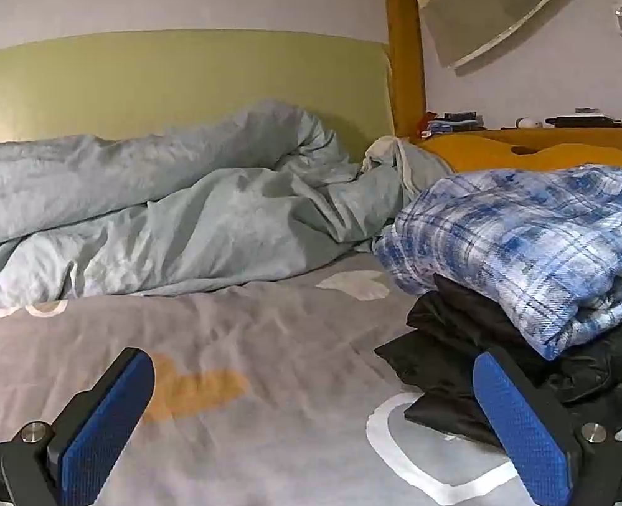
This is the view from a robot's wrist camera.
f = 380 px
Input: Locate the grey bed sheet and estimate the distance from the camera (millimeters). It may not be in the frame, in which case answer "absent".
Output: (223, 442), 238mm
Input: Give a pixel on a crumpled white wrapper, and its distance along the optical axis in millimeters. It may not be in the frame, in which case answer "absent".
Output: absent
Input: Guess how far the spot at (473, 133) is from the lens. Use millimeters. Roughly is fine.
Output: The spot at (473, 133) appears at a camera distance of 877mm.
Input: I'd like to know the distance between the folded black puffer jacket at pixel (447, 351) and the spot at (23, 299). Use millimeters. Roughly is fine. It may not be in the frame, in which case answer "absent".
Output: Straight-line distance, the folded black puffer jacket at pixel (447, 351) to the spot at (23, 299): 537mm.
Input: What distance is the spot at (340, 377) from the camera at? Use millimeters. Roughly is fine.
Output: From where the picture was taken, the spot at (340, 377) is about 315mm away.
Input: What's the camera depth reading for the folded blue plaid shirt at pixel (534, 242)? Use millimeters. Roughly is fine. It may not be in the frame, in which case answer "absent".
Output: The folded blue plaid shirt at pixel (534, 242) is at a depth of 188mm.
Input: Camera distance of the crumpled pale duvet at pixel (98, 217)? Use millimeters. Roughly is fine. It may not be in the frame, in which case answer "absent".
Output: Seen from the camera, the crumpled pale duvet at pixel (98, 217) lies at a depth of 529mm.
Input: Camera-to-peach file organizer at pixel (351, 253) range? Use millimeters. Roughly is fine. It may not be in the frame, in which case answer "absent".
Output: absent
